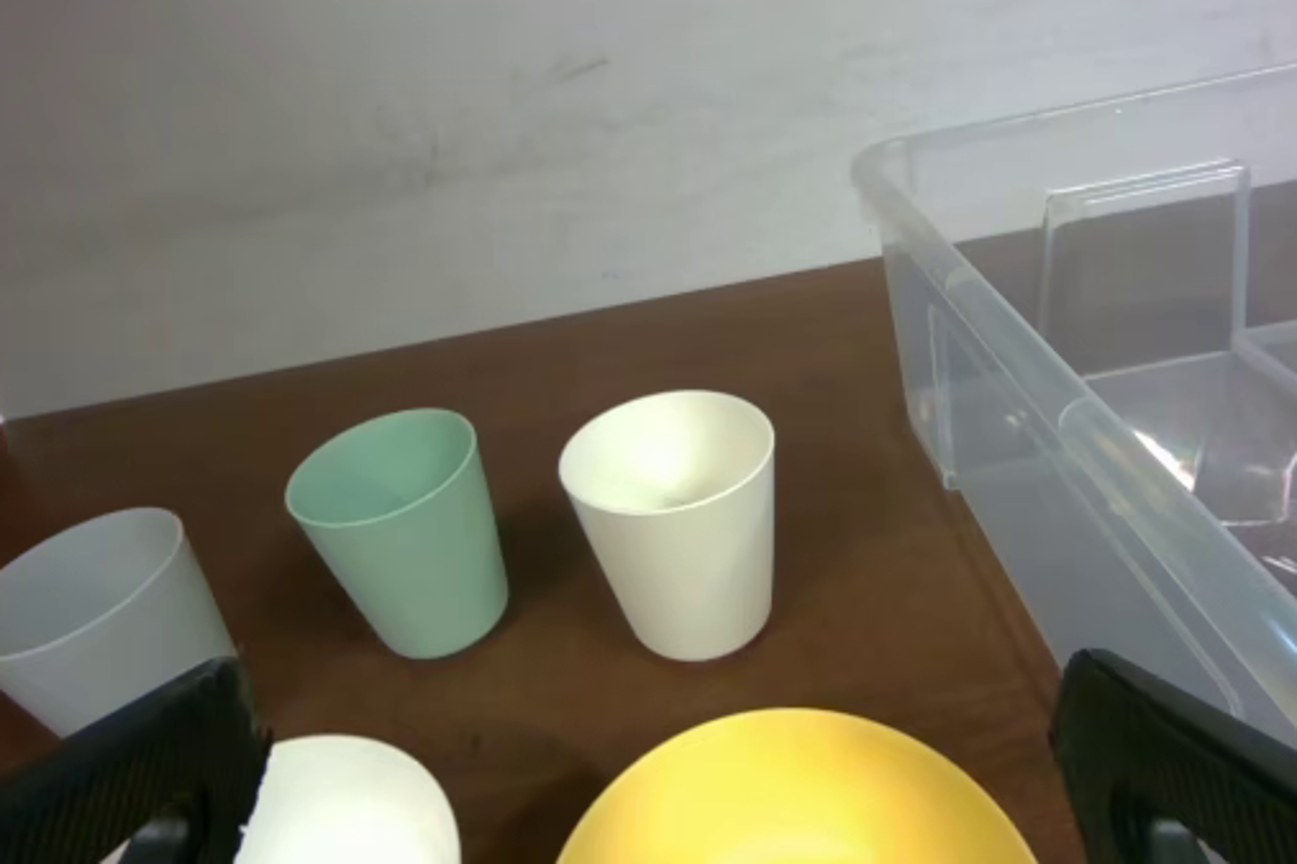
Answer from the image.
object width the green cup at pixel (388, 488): 6 cm
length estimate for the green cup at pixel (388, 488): 10 cm
